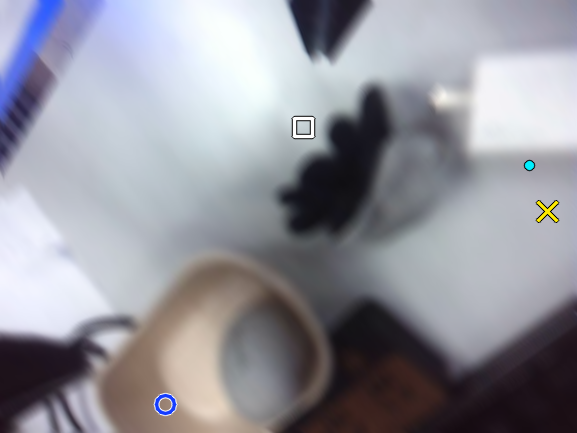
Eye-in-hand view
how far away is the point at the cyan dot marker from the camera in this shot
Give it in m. Approximately 0.220 metres
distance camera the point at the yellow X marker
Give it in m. Approximately 0.225 metres
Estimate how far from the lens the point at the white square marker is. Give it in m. Approximately 0.254 metres
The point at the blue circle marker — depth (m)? Approximately 0.338 metres
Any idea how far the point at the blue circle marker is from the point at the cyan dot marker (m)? Approximately 0.315 metres
